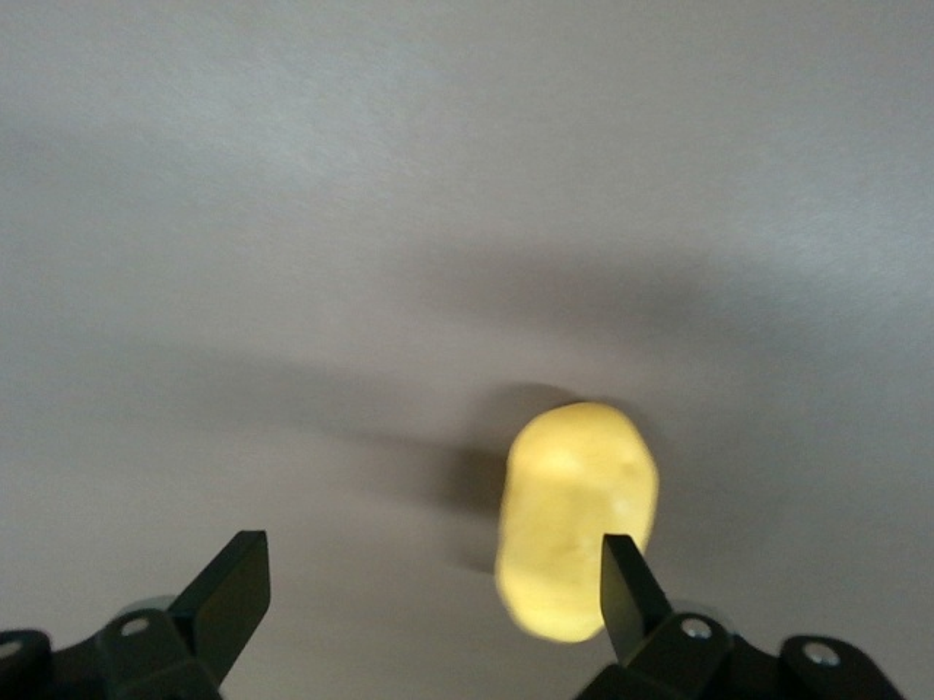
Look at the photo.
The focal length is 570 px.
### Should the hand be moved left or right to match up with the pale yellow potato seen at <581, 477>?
right

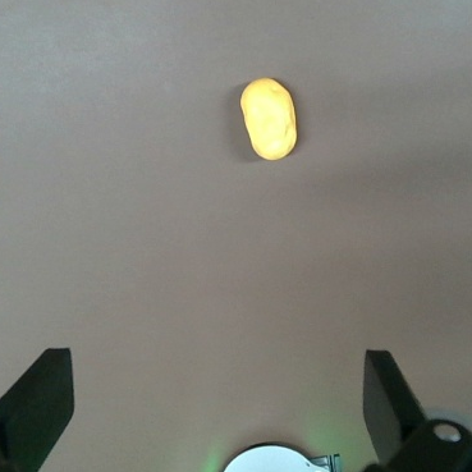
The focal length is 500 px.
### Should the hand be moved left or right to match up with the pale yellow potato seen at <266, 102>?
right

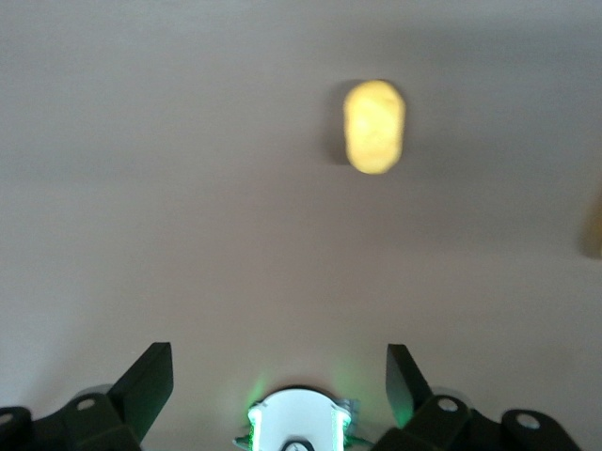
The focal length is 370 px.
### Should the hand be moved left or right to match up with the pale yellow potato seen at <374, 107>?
right

